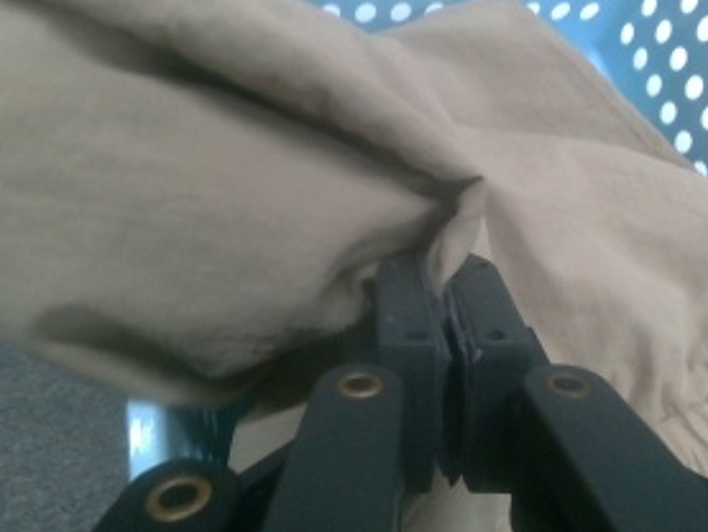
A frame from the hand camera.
**Question:** the camera and the tan garment at pixel (221, 172) less than 5 centimeters apart?
**Answer:** no

**Question:** Please report how much more distance separates the camera from the spot at pixel (1, 525) than from the spot at pixel (77, 320). (in centimetres)
**Answer:** 62.0 centimeters

**Question:** How far away from the viewer does the spot at pixel (658, 121) sit, in centimetres?
**Answer:** 23.2 centimeters

**Question:** What is the depth value of the spot at pixel (129, 147), in centimetres?
**Answer:** 10.1 centimeters

**Question:** Depth estimate for the spot at pixel (591, 47), please. (in centimetres)
**Answer:** 26.1 centimeters

